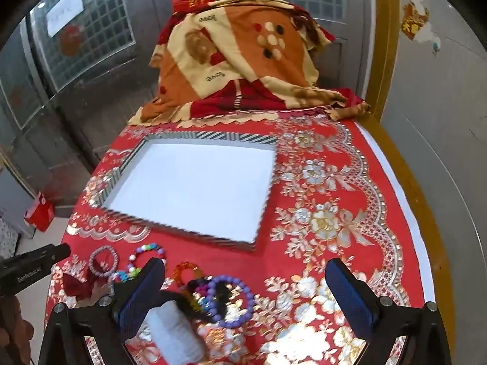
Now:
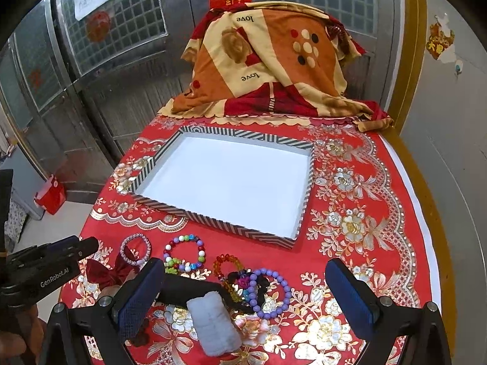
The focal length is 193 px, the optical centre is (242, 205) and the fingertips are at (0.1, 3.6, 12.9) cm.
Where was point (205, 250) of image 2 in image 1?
[166, 258]
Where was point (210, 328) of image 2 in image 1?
[168, 339]
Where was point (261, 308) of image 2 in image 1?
[222, 317]
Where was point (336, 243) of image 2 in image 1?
[305, 242]
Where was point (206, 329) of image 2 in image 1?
[165, 340]
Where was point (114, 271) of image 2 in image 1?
[87, 283]
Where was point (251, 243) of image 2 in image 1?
[212, 248]
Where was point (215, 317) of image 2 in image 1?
[173, 327]
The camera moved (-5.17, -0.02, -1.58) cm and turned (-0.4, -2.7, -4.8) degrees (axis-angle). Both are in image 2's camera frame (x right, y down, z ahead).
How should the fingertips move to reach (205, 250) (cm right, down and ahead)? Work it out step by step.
In image 1: (166, 258)
Lens distortion: too large to triangulate
Depth ≈ 29.3 cm
Right of the camera ≈ -5.9 cm
Down from the camera ≈ 7.1 cm
From the fingertips = (right, down, depth) - fingertips = (-5.9, 7.1, 29.3) - (0.1, 3.6, 12.9) = (-6.0, 3.5, 16.4) cm
Between the fingers? no
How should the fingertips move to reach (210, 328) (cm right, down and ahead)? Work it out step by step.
In image 1: (168, 339)
Lens distortion: too large to triangulate
Depth ≈ 18.7 cm
Right of the camera ≈ -3.7 cm
Down from the camera ≈ 14.3 cm
From the fingertips = (right, down, depth) - fingertips = (-3.7, 14.3, 18.7) - (0.1, 3.6, 12.9) = (-3.8, 10.7, 5.8) cm
Between the fingers? no
